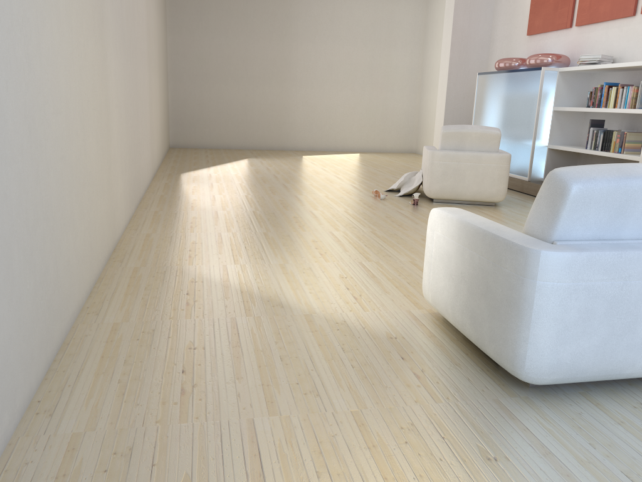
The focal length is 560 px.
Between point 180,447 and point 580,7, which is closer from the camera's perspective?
point 180,447

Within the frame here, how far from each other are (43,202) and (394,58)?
1096 centimetres

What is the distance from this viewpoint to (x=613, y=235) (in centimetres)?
207

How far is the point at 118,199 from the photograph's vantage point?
406 cm

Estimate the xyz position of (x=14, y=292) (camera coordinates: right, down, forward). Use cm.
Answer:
(-96, 16, 175)

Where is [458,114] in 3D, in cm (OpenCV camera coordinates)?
(234, -215, 947)

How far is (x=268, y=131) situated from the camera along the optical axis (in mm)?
11845

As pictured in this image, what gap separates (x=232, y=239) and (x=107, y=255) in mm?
973

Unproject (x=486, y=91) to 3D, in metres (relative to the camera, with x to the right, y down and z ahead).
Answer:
(2.41, -2.17, 8.09)

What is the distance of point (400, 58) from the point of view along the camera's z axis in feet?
39.6

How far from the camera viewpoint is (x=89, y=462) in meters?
1.60

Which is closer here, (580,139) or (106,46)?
(106,46)

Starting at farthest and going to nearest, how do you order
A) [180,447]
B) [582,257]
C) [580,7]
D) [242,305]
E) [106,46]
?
[580,7] → [106,46] → [242,305] → [582,257] → [180,447]

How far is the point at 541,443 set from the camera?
1783 millimetres

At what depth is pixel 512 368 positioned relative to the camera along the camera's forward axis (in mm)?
2066

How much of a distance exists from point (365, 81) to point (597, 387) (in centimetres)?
1064

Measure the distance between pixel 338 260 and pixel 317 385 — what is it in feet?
5.70

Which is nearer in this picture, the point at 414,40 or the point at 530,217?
the point at 530,217

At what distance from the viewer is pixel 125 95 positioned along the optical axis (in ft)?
14.8

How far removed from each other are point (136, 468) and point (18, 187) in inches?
37.9

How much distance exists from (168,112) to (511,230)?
10.2m

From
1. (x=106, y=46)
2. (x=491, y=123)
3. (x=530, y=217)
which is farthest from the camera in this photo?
(x=491, y=123)

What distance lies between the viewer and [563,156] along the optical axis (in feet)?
23.4
